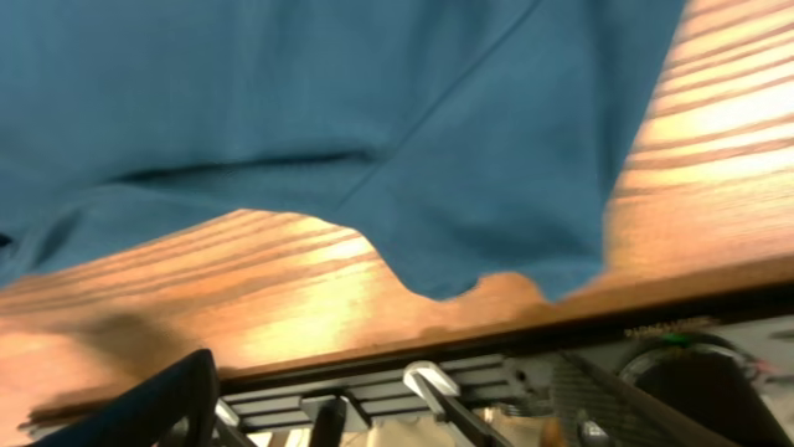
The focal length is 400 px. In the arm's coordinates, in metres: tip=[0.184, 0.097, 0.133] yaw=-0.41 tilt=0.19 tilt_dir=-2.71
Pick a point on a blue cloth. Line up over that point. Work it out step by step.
Blue cloth: at (426, 122)
Spot straight below the gripper: (426, 153)
Error right in the image ≈ -0.001 m
Error up in the image ≈ 0.016 m
Image right, in the arm's axes = (cos(yaw), sin(yaw)) = (cos(-0.41), sin(-0.41)) = (0.917, -0.399)
Image up, in the arm's axes = (-sin(yaw), cos(yaw)) = (0.399, 0.917)
Move = error right · image right + error up · image up = -0.001 · (0.917, -0.399) + 0.016 · (0.399, 0.917) = (0.005, 0.015) m
Goal = tip + move = (0.184, 0.097) + (0.005, 0.015) = (0.189, 0.112) m
Distance to move = √(0.005² + 0.015²) = 0.016 m
Lined up to begin with (within 0.02 m)? 0.016 < 0.02, so yes
